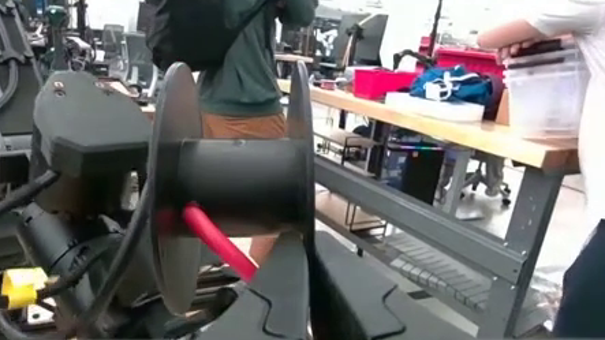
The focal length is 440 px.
Say whether the spot at (400,216) sits closer to the lens than the spot at (372,221) does.
Options: Yes | No
Yes
Guess how far the spot at (340,190) is from the lens.
Options: 1.00 metres | 0.31 metres | 0.55 metres | 1.79 metres
1.79 metres
distance from camera to the spot at (142,328)?
Options: 0.23 metres | 0.45 metres
0.23 metres
Estimate the real-world distance between the spot at (372,221) and the spot at (340,190).
Options: 0.23 metres | 0.13 metres
0.23 metres
0.8 metres — is the spot at (501,133) closer than that to the camera?
Options: Yes | No
No
How far does the camera sit from the spot at (342,187)?
Options: 3.34 metres | 1.79 metres | 0.51 metres | 0.95 metres
1.79 metres
